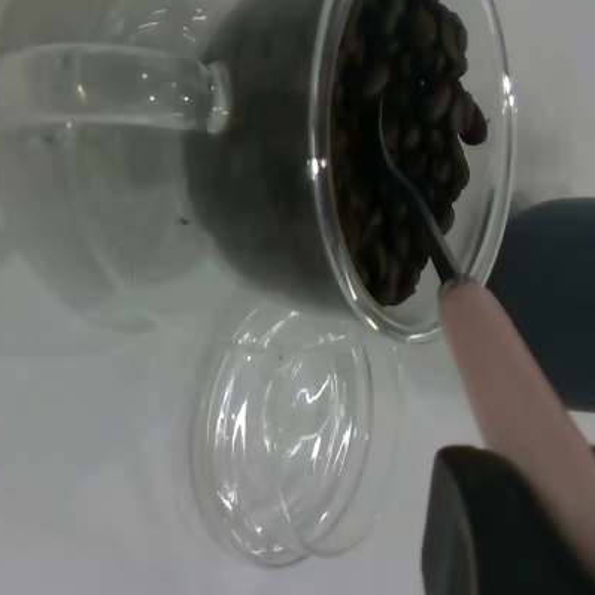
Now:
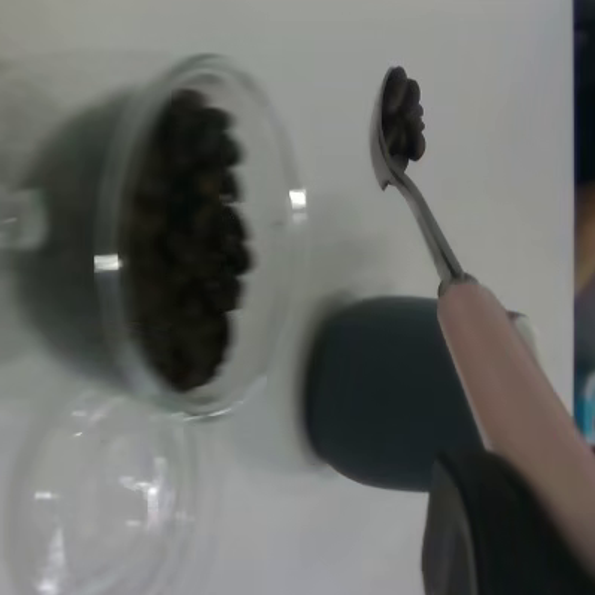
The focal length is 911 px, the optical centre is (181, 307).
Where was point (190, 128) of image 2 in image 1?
[395, 1]
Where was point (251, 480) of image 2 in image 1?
[427, 398]
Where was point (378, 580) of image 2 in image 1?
hidden
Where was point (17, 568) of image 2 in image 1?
[199, 488]
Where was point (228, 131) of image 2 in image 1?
[435, 4]
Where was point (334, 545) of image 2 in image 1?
hidden
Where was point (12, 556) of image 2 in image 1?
[195, 476]
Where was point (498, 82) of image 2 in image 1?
out of view
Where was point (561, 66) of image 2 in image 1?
out of view
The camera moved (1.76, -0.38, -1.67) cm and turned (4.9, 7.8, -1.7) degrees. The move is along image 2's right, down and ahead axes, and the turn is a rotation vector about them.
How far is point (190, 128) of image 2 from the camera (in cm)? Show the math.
Match in image 1: (395, 1)
Lens distortion: small
With the camera's turn undone = (395, 1) rotated by (-4.9, -7.8, 1.7) degrees = (271, 96)
Shift in x = 271 - 190 = 81 px
Pixels from centre = 271 - 181 = 90 px
Depth = (focal length * move right - pixels from centre * move ahead) / shift = (911 * 1.76 - 90 * (-1.67)) / 81 = (1603.36 - (-150.3)) / 81 = 1753.66 / 81 = 21.7 cm
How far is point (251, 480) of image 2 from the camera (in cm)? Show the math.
Match in image 1: (427, 398)
Lens distortion: small
With the camera's turn undone = (427, 398) rotated by (-4.9, -7.8, 1.7) degrees = (296, 480)
Shift in x = 296 - 251 = 45 px
Pixels from centre = 296 - 181 = 115 px
Depth = (focal length * move right - pixels from centre * move ahead) / shift = (911 * 1.76 - 115 * (-1.67)) / 45 = (1603.36 - (-192.05)) / 45 = 1795.41 / 45 = 39.9 cm
